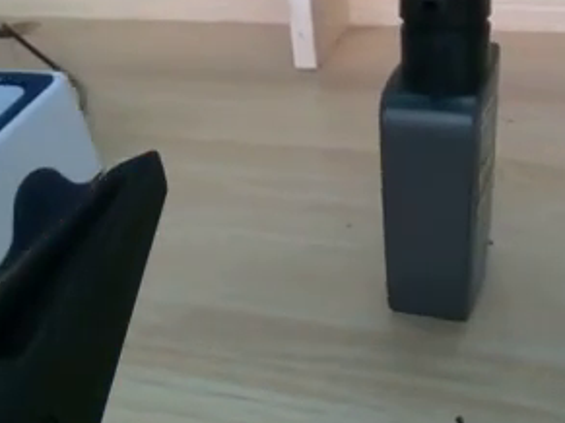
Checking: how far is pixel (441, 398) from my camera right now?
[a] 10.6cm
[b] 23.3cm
b
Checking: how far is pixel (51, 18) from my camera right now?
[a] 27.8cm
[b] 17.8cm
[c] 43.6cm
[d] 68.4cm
d
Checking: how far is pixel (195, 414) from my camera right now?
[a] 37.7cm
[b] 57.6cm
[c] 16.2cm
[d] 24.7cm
d
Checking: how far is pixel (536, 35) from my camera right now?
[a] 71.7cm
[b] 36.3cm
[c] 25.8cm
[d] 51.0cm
d
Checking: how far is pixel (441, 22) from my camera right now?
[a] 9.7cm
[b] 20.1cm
b
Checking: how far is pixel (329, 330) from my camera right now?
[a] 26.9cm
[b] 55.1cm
a
